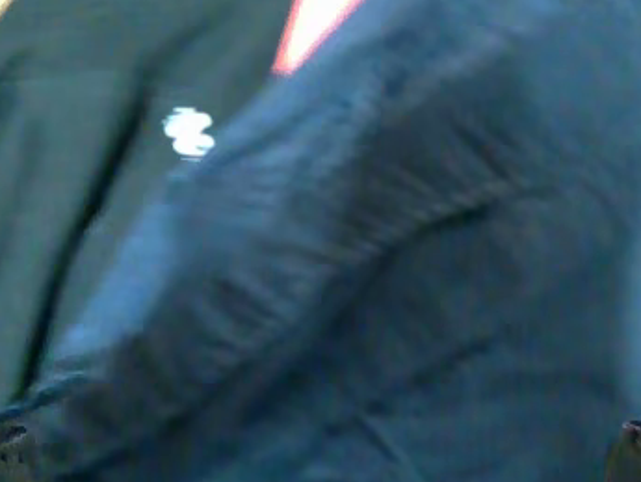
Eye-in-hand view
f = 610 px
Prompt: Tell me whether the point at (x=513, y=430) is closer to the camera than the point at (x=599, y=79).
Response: yes

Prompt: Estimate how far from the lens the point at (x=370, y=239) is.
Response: 20.0 cm

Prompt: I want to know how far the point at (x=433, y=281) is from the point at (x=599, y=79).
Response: 10.8 cm

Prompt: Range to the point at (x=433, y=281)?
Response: 20.5 cm

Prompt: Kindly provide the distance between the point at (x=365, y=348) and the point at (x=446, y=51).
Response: 11.2 cm

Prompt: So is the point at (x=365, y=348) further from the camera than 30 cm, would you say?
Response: no

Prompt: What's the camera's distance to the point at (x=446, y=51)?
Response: 22.2 cm

